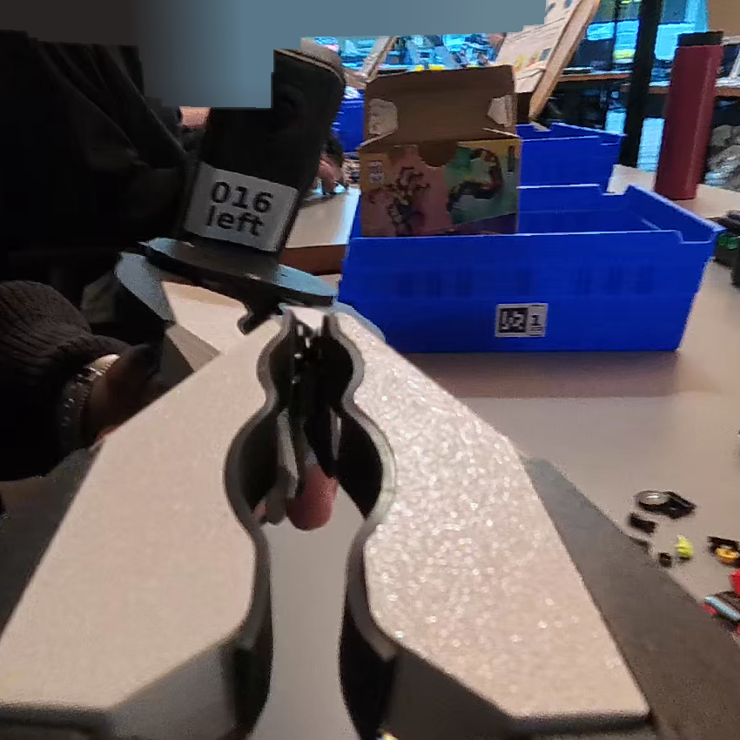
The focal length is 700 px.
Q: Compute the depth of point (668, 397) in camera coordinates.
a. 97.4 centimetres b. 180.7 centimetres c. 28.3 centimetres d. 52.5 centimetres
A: d
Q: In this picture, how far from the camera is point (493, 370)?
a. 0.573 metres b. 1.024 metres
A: a
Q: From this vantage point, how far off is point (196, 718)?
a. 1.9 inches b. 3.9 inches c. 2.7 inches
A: c
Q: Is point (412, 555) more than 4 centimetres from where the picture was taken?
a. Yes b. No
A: a
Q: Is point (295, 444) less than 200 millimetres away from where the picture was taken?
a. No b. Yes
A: b
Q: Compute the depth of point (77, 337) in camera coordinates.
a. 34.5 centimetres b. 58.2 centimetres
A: a
